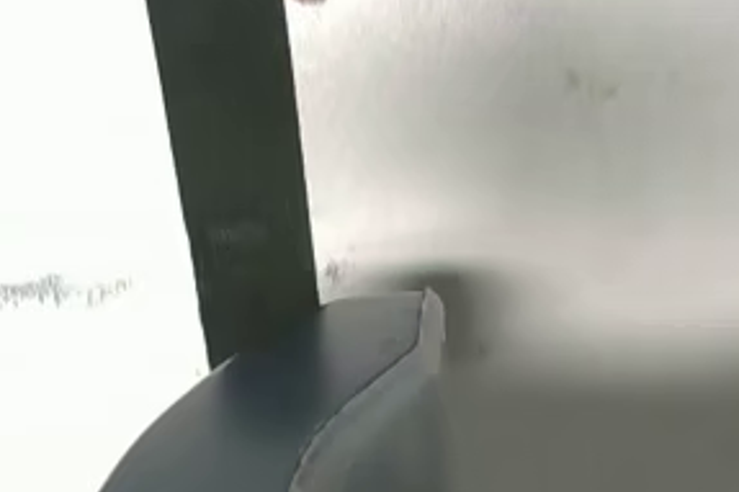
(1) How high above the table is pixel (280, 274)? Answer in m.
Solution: About 0.000 m.
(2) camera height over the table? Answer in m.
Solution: About 0.149 m.
